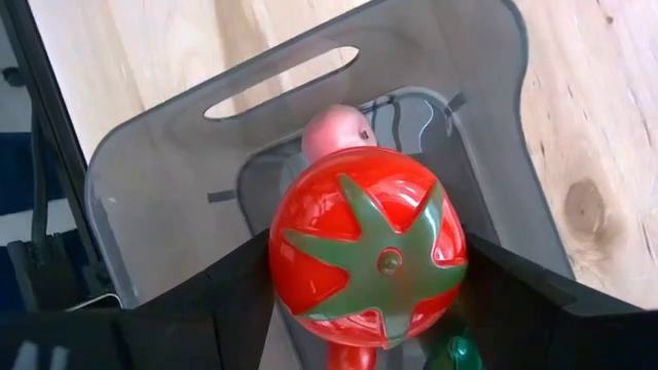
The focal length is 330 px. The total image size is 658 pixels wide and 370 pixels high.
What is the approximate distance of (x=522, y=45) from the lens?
0.09 m

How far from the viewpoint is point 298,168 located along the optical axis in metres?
0.18

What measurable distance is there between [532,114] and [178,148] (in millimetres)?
158

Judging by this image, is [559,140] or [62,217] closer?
[559,140]

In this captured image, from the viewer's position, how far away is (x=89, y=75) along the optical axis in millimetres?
199

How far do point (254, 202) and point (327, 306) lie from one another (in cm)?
11.5

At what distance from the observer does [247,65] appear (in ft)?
0.32

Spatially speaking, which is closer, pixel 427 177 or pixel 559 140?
pixel 427 177

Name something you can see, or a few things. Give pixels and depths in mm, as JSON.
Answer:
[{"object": "green star-shaped calyx", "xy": [367, 252], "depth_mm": 77}]

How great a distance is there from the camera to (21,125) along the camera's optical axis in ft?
0.68

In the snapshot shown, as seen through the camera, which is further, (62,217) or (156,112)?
(62,217)

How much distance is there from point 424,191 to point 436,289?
0.94 inches

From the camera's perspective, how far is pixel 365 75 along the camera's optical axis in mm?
129

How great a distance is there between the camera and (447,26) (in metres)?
0.10

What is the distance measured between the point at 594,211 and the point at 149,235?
0.19 meters

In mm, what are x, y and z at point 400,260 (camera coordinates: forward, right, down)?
(78, 15, 18)

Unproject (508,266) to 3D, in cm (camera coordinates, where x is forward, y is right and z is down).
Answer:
(7.5, 3.9, 1.9)

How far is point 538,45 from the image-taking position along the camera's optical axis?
0.15 metres
